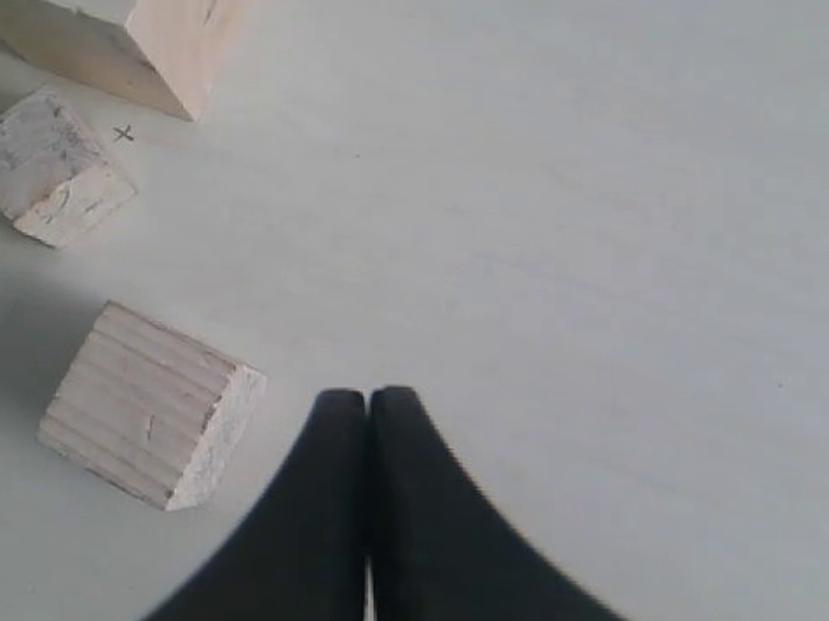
[request] In OpenGL-style texture coordinates with v = 0 at the bottom of the image, which has the greater v, the layered-grain cube at (152,407) or the smallest cube at (51,166)?
(1) the smallest cube
(2) the layered-grain cube
[reply] 1
[request] If an object at the centre and the smallest cube at (51,166) were listed from right to left, would the smallest cube at (51,166) be listed before or after the centre object?
(1) after
(2) before
[reply] 1
[request] Which side of the layered-grain cube at (152,407) is its near side to the gripper, right or left, as the camera sees it?
(1) left
(2) right
[reply] 2
[request] A vertical line starts at the photo's centre and slides sideways. To reach a side edge without ever crossing the smallest cube at (51,166), which way should it slide, left or right?
(1) left
(2) right
[reply] 2
